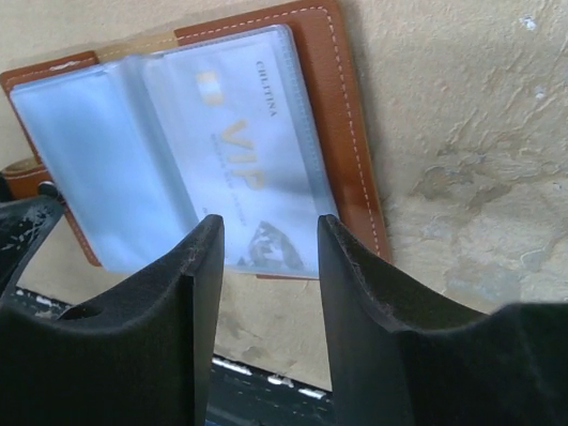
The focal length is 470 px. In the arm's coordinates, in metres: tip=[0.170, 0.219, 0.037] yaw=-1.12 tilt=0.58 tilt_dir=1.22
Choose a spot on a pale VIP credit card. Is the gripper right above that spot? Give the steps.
Pale VIP credit card: pixel (227, 82)
Spot straight below the gripper: (292, 198)
Gap right in the image ≈ -0.023 m
Gap up in the image ≈ 0.039 m
Image right, in the arm's axes = (cos(yaw), sin(yaw)) = (cos(-1.12), sin(-1.12)) = (0.436, -0.900)
Image up, in the arm's axes = (-sin(yaw), cos(yaw)) = (0.900, 0.436)
Move = gap right × image right + gap up × image up = -0.023 × (0.436, -0.900) + 0.039 × (0.900, 0.436) = (0.025, 0.038) m
Target = tip + move = (0.170, 0.219) + (0.025, 0.038) = (0.195, 0.257) m
Distance to move = √(0.025² + 0.038²) = 0.045 m
Lined up (within 0.02 m)? 0.045 ≥ 0.02, so no
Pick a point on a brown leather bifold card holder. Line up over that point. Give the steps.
Brown leather bifold card holder: pixel (311, 16)
Spot straight below the gripper: (292, 198)
Gap right in the image ≈ 0.004 m
Gap up in the image ≈ 0.060 m
Image right, in the arm's axes = (cos(yaw), sin(yaw)) = (cos(-1.12), sin(-1.12)) = (0.436, -0.900)
Image up, in the arm's axes = (-sin(yaw), cos(yaw)) = (0.900, 0.436)
Move = gap right × image right + gap up × image up = 0.004 × (0.436, -0.900) + 0.060 × (0.900, 0.436) = (0.056, 0.023) m
Target = tip + move = (0.170, 0.219) + (0.056, 0.023) = (0.226, 0.242) m
Distance to move = √(0.056² + 0.023²) = 0.061 m
Lined up before moving (within 0.02 m)? 0.061 ≥ 0.02, so no
